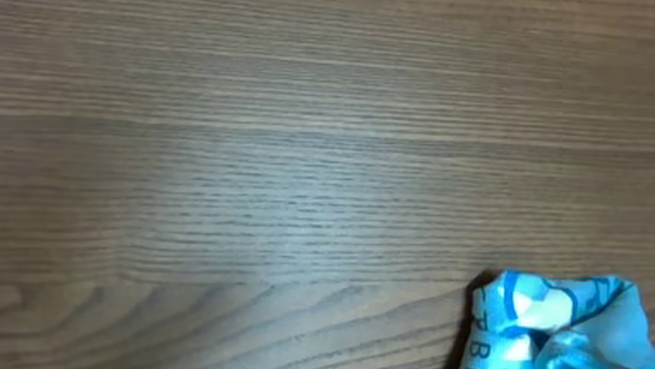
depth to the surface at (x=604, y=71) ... 15.7 inches
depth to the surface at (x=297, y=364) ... 12.6 inches
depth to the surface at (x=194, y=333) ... 12.1 inches
